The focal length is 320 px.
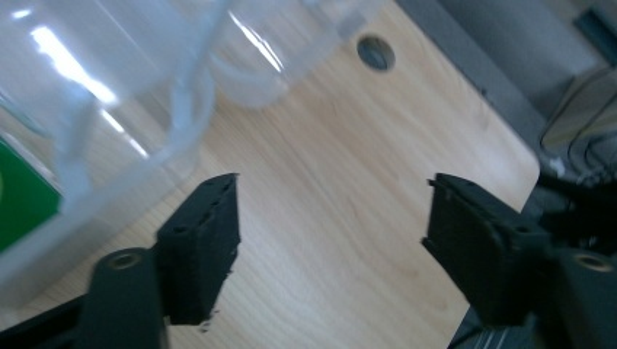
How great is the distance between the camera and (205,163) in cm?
26.0

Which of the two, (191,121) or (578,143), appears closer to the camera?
(191,121)

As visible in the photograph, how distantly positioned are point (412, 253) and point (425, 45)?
255mm

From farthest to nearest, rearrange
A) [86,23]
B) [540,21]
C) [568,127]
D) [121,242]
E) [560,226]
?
[540,21], [568,127], [560,226], [86,23], [121,242]

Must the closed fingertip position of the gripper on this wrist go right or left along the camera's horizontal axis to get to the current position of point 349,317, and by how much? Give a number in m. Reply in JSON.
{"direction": "right", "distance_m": 0.026}

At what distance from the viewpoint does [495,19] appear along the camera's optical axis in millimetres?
1472

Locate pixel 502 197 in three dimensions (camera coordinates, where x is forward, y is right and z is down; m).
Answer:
(0.359, 0.222, 0.026)

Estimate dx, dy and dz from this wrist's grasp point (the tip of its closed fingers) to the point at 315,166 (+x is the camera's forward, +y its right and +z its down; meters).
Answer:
(0.180, -0.002, -0.014)

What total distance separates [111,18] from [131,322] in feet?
0.985

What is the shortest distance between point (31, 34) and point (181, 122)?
12.8 cm

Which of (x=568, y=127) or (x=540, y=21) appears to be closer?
(x=568, y=127)

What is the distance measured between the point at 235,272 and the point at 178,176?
0.085 metres

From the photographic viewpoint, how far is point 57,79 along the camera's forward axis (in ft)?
0.782

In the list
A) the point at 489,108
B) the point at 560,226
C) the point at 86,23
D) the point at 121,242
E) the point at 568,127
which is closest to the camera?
the point at 121,242

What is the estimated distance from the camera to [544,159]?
1302 mm

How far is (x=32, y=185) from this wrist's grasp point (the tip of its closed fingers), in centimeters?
14.6

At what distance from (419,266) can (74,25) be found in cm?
36.3

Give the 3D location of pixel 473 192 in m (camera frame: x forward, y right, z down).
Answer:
(0.084, 0.044, 0.005)

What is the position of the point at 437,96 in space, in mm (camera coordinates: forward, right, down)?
(370, 152, -91)

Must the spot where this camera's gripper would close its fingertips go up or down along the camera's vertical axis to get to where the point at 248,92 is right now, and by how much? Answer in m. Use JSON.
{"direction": "up", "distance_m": 0.082}

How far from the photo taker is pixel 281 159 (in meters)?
0.283

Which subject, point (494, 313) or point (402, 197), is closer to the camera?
point (494, 313)

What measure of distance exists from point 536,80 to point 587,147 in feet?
1.241

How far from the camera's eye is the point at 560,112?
1.273 metres

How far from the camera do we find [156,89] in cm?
26.1

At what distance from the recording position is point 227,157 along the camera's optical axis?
0.878 feet

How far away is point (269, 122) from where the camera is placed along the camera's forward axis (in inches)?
11.42
